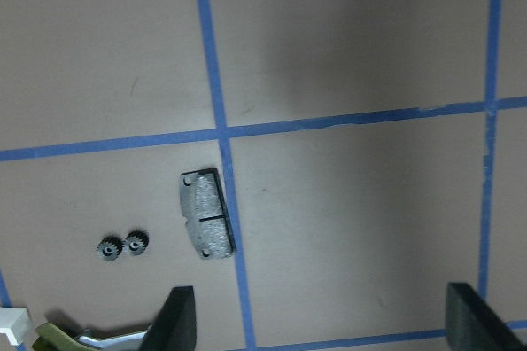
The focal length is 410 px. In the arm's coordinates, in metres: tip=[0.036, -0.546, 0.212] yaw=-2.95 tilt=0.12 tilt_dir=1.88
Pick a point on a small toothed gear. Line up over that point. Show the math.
Small toothed gear: pixel (136, 241)
Going straight down, the gripper lands at: (297, 153)
Offset right in the image ≈ -0.152 m
Offset up in the image ≈ -0.081 m
Image right, in the arm's axes = (cos(yaw), sin(yaw)) = (cos(-2.95), sin(-2.95)) = (-0.982, -0.190)
Image up, in the arm's axes = (-sin(yaw), cos(yaw)) = (0.190, -0.982)
Move = offset right * image right + offset up * image up = -0.152 * (-0.982, -0.190) + (-0.081) * (0.190, -0.982) = (0.134, 0.108) m
New position = tip + move = (0.036, -0.546) + (0.134, 0.108) = (0.170, -0.438) m
Distance to move = sqrt(0.134^2 + 0.108^2) = 0.172 m
Already lined up (within 0.02 m)? 0.172 >= 0.02, so no
